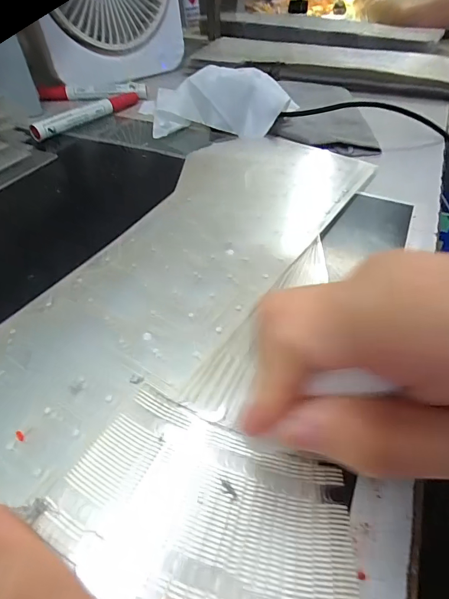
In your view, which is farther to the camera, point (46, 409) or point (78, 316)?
point (78, 316)

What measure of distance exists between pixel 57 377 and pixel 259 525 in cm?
11.0

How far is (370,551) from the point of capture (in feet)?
0.422

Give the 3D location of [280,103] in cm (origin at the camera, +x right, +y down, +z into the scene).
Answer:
(5.5, -19.5, 36.6)

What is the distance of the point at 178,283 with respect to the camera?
21.4cm

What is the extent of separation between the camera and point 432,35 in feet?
2.102

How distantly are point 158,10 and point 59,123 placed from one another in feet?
0.758

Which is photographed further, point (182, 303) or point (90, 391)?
point (182, 303)

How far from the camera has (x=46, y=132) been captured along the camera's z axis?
37.2 centimetres

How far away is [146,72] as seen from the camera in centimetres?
52.3

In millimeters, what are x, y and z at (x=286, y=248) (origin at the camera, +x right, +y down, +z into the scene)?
(39, -32, 235)

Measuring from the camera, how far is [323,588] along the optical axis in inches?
4.78

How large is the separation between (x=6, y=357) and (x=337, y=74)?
1.632 feet

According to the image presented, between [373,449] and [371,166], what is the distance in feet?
0.937

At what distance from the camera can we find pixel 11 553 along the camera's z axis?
4.50 inches

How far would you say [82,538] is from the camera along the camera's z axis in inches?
4.99

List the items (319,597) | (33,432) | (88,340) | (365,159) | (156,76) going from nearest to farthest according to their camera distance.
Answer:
(319,597)
(33,432)
(88,340)
(365,159)
(156,76)

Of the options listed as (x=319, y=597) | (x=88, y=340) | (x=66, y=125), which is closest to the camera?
(x=319, y=597)

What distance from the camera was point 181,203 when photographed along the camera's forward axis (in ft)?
0.912

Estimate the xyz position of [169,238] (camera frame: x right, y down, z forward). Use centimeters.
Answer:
(-3.7, -4.1, 24.5)

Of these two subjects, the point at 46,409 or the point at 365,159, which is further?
the point at 365,159

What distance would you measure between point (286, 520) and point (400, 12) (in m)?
0.924

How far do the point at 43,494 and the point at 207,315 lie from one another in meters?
0.106
